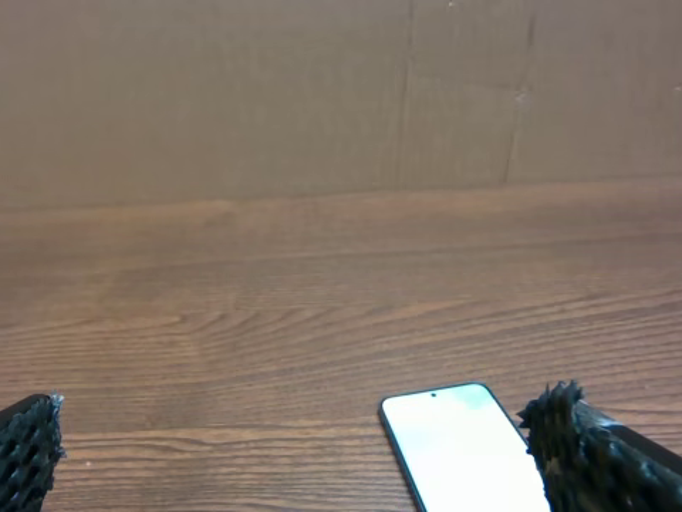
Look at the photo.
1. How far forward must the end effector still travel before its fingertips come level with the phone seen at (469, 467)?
Around 11.1cm forward.
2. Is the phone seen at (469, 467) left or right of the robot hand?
Looks like right.
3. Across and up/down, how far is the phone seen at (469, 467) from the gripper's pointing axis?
Go 10.7cm right and 14.9cm down.
